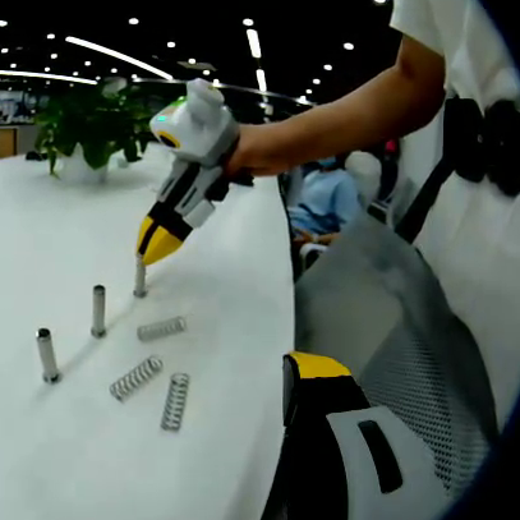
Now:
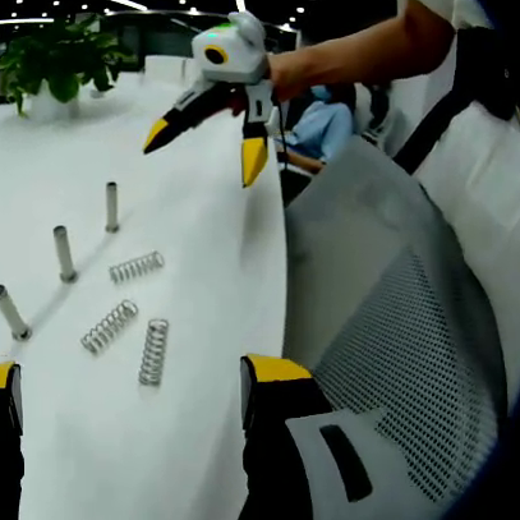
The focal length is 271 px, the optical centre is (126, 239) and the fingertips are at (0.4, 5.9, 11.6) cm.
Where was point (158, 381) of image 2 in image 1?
[179, 427]
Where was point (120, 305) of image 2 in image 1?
[146, 361]
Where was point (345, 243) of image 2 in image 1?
[350, 309]
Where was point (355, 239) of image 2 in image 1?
[359, 305]
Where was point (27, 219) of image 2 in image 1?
[59, 275]
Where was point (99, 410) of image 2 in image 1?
[123, 450]
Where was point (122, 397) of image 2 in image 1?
[144, 441]
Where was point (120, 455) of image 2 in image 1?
[142, 491]
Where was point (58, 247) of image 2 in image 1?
[95, 304]
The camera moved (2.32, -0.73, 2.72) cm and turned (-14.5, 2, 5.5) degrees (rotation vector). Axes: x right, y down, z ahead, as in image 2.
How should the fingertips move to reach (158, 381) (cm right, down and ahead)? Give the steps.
Same point in image 1: (179, 427)
Lens distortion: too large to triangulate
Depth ~ 17.7 cm
Right of the camera ~ 2.4 cm
Down from the camera ~ 10.4 cm
From the fingertips = (right, down, depth) - fingertips = (2.4, 10.4, 17.7) - (0.4, 5.9, 11.6) = (2.0, 4.5, 6.1) cm
If I closed now, would that point be between the fingertips? no
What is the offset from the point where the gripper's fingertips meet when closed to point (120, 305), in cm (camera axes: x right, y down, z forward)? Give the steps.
Same point in image 1: (146, 361)
Lens distortion: too large to triangulate
Depth ~ 22.3 cm
Right of the camera ~ -0.5 cm
Down from the camera ~ 5.6 cm
From the fingertips = (right, down, depth) - fingertips = (-0.5, 5.6, 22.3) - (0.4, 5.9, 11.6) = (-0.9, -0.3, 10.7) cm
If I closed now, would that point be between the fingertips? no
